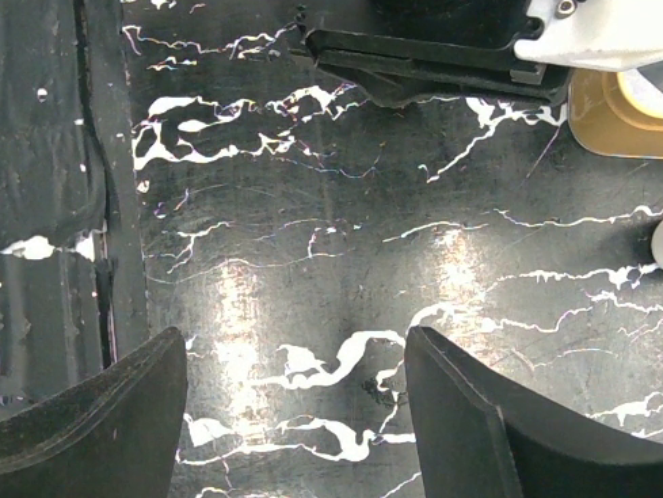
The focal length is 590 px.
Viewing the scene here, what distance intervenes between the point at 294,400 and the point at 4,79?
249mm

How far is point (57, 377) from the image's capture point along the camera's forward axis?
0.313m

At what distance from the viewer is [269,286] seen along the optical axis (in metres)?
0.309

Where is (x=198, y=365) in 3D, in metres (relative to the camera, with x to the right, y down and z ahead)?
(-0.070, 0.062, 0.306)

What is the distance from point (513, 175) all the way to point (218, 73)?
168mm

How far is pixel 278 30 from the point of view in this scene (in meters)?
0.327

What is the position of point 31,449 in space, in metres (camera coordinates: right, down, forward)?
(-0.037, 0.025, 0.071)

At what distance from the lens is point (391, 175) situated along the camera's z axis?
0.313 metres

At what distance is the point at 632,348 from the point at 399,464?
0.129 m

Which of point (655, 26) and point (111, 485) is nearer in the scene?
point (111, 485)

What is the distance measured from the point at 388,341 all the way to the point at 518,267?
76mm

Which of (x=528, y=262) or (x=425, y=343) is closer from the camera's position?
(x=425, y=343)

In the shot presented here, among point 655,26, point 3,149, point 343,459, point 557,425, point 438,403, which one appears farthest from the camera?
point 3,149

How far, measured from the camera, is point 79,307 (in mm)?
318

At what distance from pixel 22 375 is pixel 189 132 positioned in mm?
162

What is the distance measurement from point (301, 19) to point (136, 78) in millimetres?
151

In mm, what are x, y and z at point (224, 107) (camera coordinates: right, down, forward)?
(-59, -77, 323)

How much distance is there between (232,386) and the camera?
30.4cm

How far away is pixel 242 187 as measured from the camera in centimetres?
31.7

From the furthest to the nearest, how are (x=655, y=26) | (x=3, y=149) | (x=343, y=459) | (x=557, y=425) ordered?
(x=3, y=149), (x=343, y=459), (x=655, y=26), (x=557, y=425)

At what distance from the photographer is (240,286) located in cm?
31.0

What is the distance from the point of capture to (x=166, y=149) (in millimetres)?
322

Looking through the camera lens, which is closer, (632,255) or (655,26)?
(655,26)
